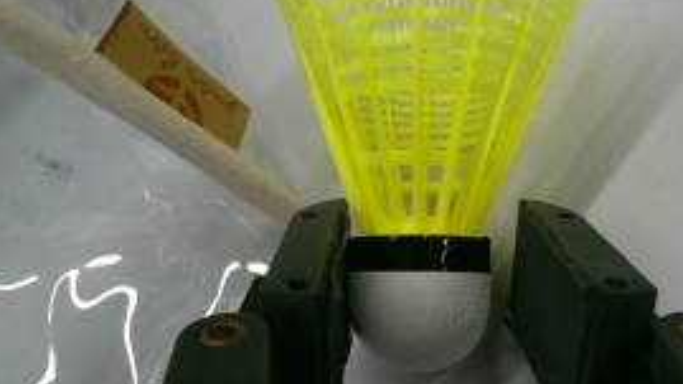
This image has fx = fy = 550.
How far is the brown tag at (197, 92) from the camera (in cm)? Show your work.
Real size ~ 3.0 cm
Edges: (112, 24), (245, 130)
Apparent size = sqrt((245 - 112)**2 + (130 - 24)**2) = 170 px
Depth = focal length * real size / apparent size = 550 * 3.0 / 170 = 9.7 cm
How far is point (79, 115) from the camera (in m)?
0.16
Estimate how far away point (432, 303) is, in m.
0.08
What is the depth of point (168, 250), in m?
0.14
